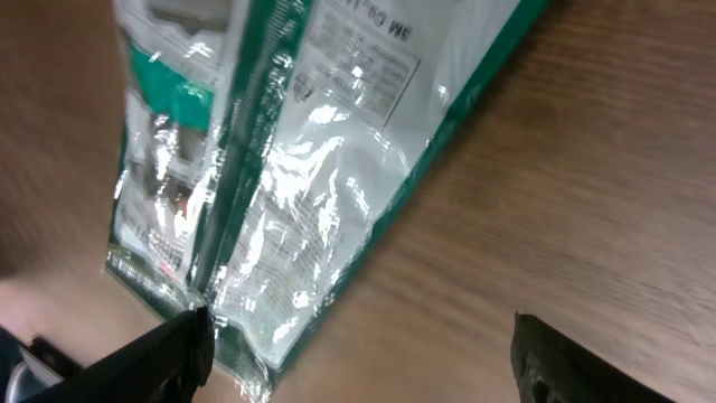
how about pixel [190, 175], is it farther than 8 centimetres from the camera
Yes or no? yes
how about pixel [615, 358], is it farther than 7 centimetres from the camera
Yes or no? yes
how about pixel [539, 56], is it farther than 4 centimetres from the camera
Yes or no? yes
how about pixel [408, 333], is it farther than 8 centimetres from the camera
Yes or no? yes
